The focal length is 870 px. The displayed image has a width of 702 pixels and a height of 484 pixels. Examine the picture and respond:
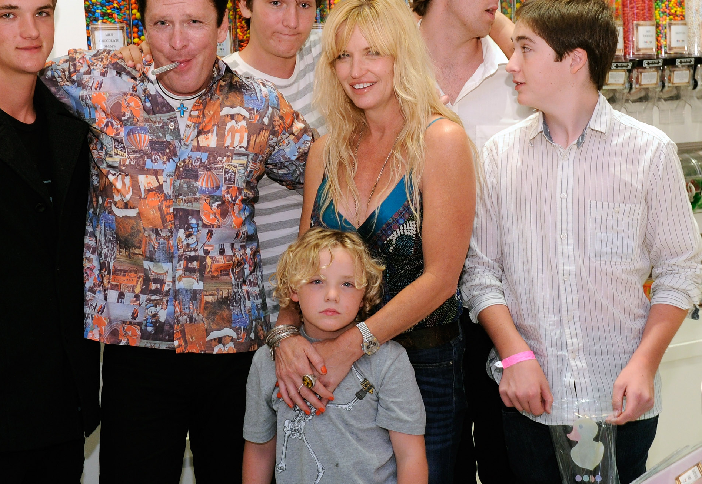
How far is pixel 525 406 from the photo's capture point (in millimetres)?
1827

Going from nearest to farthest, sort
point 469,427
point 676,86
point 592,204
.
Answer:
point 592,204 → point 469,427 → point 676,86

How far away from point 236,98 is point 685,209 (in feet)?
3.24

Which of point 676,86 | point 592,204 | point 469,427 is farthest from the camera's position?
point 676,86

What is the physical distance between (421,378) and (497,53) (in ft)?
3.39

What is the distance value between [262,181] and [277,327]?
625mm

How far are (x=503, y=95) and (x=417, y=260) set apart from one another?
77cm

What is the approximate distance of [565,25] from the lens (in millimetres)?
1815

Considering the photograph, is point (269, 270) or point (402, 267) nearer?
point (402, 267)

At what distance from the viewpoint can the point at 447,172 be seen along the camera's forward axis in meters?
1.84

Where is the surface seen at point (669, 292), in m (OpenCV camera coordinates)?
(0.66, 0.10, 1.83)

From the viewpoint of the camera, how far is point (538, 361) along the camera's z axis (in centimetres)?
189

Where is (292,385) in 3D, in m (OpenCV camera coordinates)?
(-0.12, 0.29, 1.74)

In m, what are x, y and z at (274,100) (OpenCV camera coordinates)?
(-0.18, -0.33, 2.00)

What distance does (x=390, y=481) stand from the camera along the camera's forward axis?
1.79 m

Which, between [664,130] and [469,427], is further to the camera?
[664,130]

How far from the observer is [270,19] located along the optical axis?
2239 mm

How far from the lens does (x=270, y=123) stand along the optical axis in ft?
6.46

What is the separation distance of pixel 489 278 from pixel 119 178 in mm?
846

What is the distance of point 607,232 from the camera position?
1.83 m

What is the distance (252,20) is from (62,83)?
1.98ft

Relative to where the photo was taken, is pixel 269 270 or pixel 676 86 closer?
pixel 269 270

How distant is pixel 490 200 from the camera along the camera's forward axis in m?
1.97
